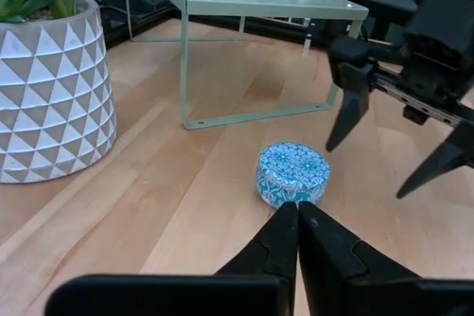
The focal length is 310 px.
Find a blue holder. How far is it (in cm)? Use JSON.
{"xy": [294, 171], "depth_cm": 25.4}
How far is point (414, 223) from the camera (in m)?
0.282
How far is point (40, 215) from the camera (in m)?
0.227
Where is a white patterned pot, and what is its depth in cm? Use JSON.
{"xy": [40, 120], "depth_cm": 22.2}
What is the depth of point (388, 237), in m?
0.263
